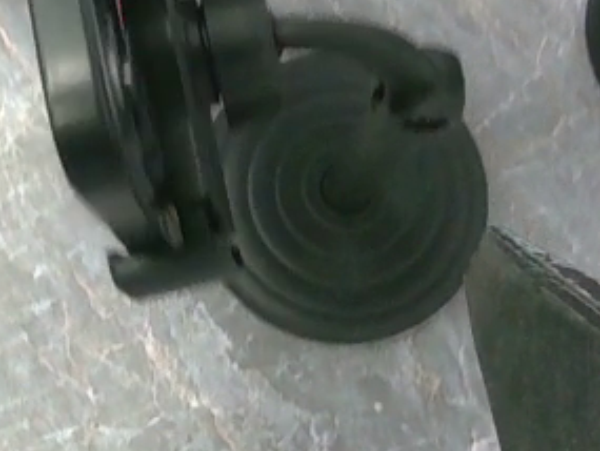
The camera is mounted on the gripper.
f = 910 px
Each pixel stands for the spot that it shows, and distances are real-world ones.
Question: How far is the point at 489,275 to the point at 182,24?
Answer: 6.7 cm

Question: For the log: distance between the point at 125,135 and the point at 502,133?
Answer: 26.9 cm

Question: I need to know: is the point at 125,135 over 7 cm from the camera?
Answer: yes

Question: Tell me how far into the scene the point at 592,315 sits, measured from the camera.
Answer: 10.8 cm

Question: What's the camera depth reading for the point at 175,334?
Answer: 34.6 cm

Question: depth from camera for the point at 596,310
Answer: 10.9 cm

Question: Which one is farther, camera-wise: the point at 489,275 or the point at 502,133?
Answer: the point at 502,133

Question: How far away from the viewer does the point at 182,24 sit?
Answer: 15.7 cm

